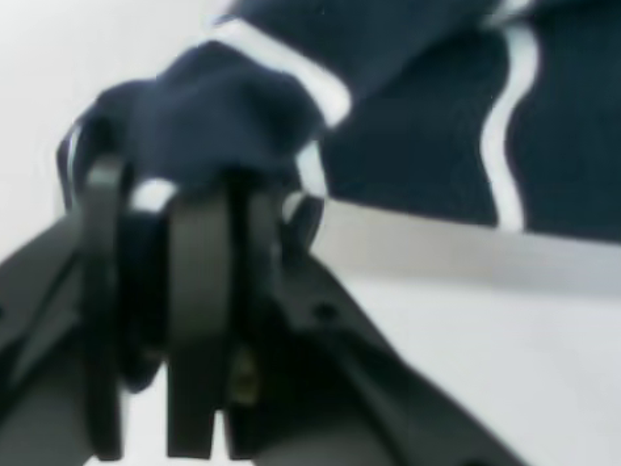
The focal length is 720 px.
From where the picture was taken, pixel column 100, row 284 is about 8.5 centimetres away.
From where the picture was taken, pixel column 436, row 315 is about 23.7 centimetres away.
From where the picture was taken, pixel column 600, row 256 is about 23.0 centimetres away.
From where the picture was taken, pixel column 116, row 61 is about 24.8 centimetres away.
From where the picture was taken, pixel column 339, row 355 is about 7.9 centimetres away.
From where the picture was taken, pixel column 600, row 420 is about 22.9 centimetres away.
